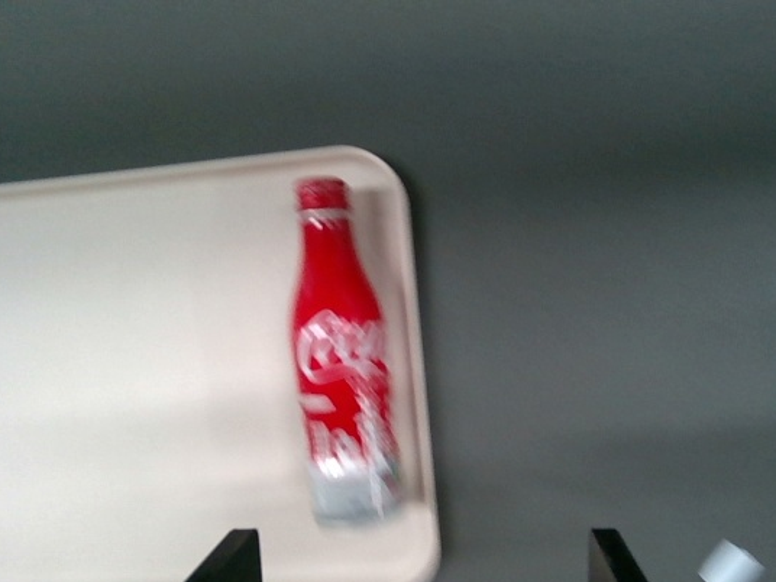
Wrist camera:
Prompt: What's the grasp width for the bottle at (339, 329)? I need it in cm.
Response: 5.0 cm

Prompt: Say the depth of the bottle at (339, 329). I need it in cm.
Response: 29.7 cm

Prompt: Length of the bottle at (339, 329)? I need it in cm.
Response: 18.9 cm

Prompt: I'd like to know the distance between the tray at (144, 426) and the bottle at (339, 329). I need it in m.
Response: 0.158 m

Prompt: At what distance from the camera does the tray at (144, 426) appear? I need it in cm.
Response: 35.2 cm

